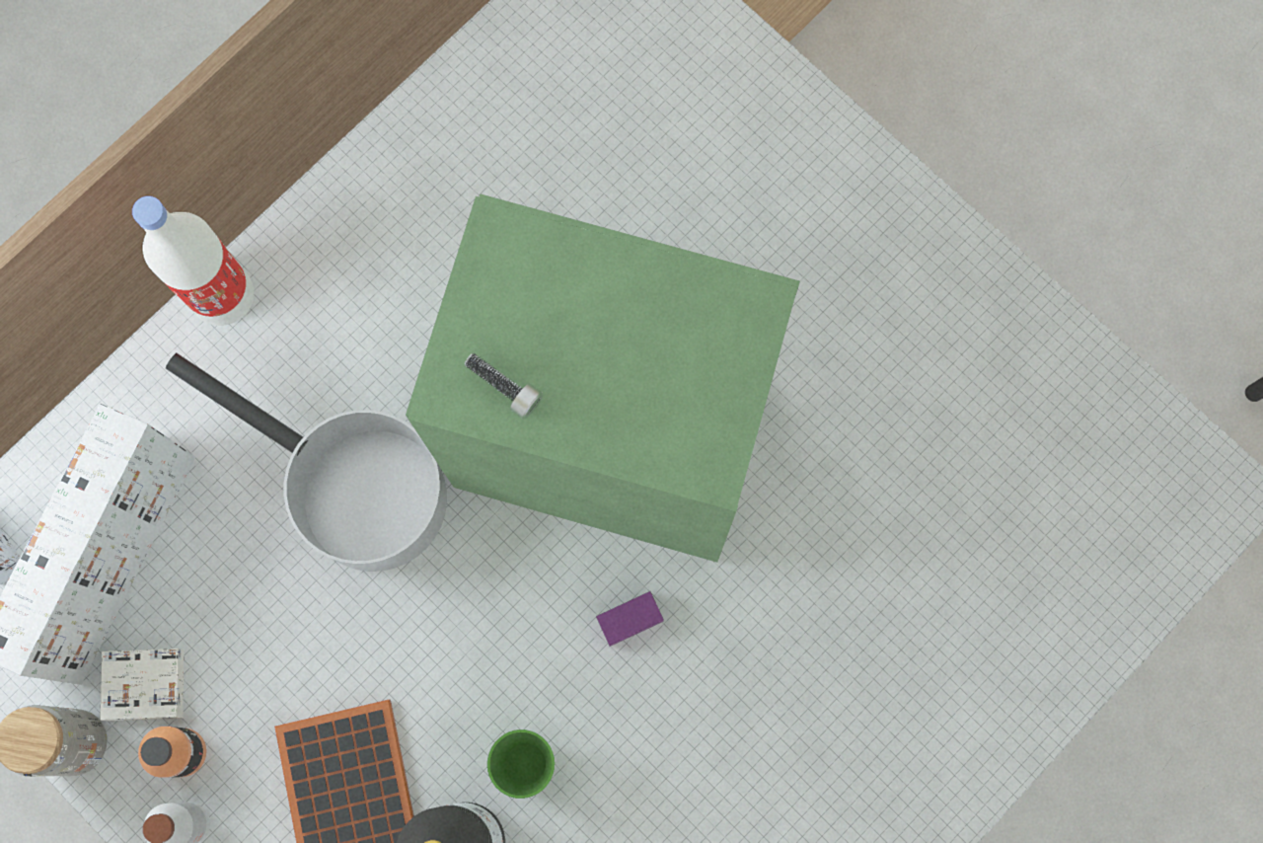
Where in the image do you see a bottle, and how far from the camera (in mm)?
(172, 752), 1761 mm

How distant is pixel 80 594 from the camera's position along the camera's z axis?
5.749ft

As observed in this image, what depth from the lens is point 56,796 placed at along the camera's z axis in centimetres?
244.3

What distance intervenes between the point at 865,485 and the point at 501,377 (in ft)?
1.832

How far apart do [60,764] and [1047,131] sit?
1.748 meters

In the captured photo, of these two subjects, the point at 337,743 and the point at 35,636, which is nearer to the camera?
the point at 35,636

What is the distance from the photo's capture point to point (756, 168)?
1.990 m

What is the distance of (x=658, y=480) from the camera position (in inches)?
60.05

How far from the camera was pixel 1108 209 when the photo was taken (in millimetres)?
2616

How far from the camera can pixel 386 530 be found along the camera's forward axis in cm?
190.0

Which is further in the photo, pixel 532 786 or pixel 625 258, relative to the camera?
pixel 532 786

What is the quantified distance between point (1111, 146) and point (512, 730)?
4.752ft

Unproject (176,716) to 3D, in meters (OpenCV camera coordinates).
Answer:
(-0.501, 0.324, 1.837)

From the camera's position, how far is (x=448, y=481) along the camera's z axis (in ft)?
6.283

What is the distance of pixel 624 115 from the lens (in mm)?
2004

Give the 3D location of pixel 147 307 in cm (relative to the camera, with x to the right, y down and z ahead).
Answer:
(-63.5, -15.0, 219.3)

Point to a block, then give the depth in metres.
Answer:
(630, 618), 1.854 metres

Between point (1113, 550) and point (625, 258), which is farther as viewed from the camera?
point (1113, 550)

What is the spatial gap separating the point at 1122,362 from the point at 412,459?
0.828 m
